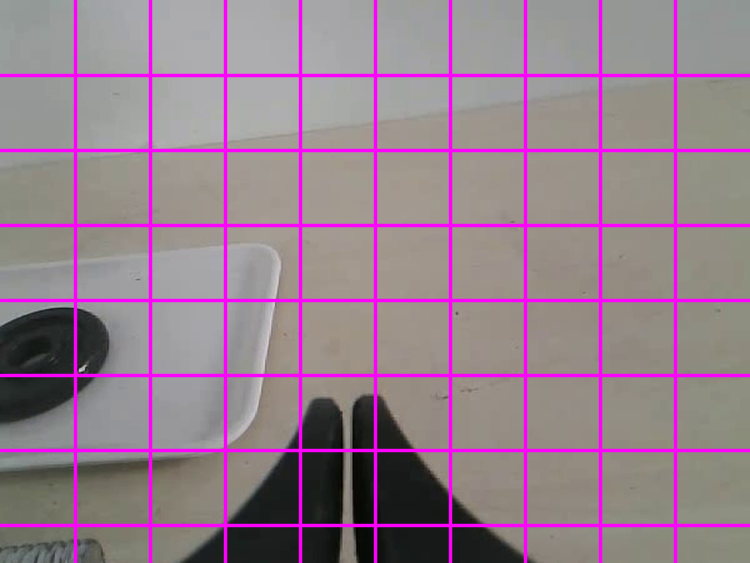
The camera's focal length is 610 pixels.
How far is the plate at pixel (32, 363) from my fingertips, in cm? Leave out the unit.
35.1
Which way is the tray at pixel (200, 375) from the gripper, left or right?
left
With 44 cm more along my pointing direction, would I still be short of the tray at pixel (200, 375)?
no
